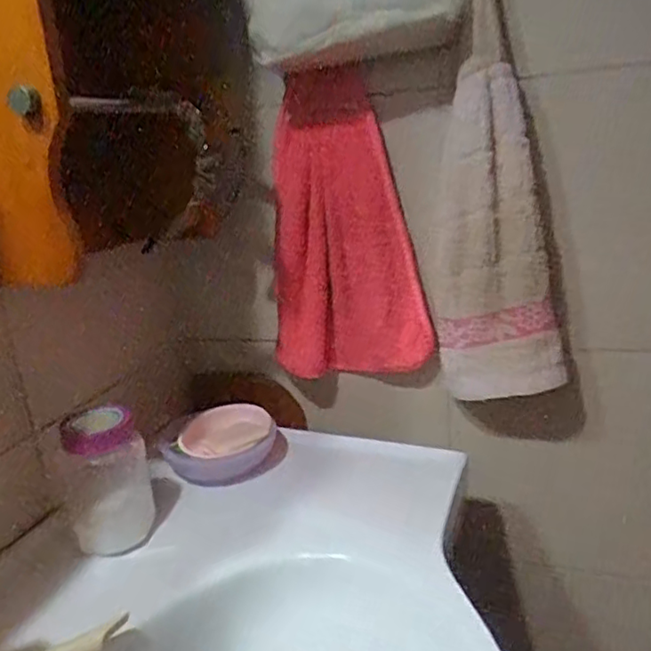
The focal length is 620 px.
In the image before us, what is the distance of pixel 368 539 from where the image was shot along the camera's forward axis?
577 millimetres

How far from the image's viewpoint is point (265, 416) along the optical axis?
72.0cm

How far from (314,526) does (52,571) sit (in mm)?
237

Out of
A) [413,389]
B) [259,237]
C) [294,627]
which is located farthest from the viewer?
[413,389]

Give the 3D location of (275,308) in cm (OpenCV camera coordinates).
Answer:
(-6.1, -2.1, 76.1)

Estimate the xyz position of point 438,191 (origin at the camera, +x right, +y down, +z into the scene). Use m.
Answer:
(0.127, -0.151, 0.706)

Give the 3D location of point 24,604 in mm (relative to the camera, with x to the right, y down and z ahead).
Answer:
(-260, 241, 538)

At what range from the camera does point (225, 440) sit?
27.15 inches

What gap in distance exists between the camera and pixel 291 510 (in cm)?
62.5

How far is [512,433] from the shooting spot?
2.455 ft

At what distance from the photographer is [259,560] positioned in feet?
1.885

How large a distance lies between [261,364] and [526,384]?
1.074ft

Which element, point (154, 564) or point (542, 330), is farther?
point (542, 330)

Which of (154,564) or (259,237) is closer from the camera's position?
(154,564)

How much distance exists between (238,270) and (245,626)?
0.385 m

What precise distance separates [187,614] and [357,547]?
160mm

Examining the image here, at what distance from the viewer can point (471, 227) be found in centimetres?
69.2

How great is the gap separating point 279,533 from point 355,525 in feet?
0.241

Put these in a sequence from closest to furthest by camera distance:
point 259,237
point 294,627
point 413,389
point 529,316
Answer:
point 294,627
point 529,316
point 259,237
point 413,389

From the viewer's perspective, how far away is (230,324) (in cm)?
78.1

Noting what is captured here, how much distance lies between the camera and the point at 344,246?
0.694 m

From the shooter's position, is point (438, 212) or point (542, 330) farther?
point (438, 212)

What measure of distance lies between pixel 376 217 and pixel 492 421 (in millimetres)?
282
